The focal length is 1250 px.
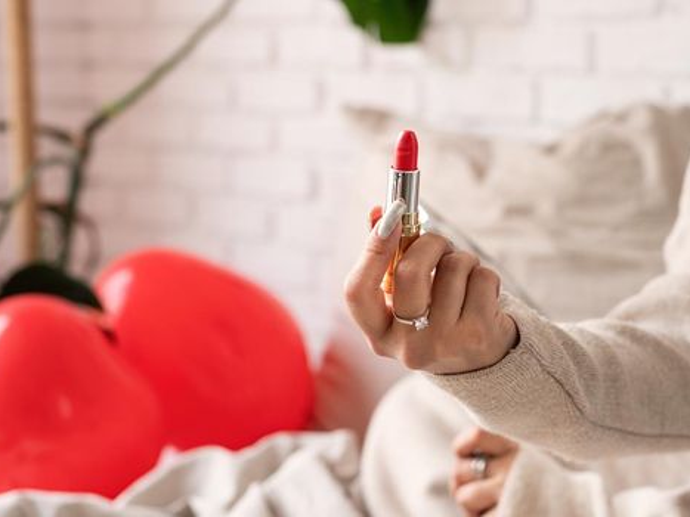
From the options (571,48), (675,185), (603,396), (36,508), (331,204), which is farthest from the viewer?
(331,204)

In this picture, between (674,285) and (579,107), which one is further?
(579,107)

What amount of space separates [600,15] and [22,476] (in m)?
1.01

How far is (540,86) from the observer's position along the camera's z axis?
186 cm

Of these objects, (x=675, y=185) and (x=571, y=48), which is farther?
(x=571, y=48)

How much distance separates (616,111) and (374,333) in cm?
91

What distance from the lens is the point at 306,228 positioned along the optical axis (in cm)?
223

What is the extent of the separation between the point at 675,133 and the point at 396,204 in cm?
88

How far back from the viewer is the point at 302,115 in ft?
7.17

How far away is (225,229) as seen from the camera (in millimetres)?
2353

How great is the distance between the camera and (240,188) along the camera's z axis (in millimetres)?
2310

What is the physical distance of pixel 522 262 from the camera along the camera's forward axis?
1424 millimetres

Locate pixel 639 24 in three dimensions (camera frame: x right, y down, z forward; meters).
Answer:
(0.41, -0.32, 1.73)

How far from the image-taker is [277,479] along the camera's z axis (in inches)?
46.6

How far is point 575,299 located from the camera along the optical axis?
4.52ft

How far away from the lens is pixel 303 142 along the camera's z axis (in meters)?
2.20

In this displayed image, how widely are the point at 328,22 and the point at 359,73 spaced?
0.34 feet

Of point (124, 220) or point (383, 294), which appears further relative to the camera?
point (124, 220)

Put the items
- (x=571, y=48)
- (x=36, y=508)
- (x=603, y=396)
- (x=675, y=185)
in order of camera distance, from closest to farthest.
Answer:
(x=603, y=396), (x=36, y=508), (x=675, y=185), (x=571, y=48)

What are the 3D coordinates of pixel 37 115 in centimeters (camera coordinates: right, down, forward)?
(-61, -28, 246)

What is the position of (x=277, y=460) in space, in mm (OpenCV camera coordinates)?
(-72, 214, 1322)

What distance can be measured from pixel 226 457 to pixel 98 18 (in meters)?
1.35

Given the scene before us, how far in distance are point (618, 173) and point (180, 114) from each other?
113 centimetres
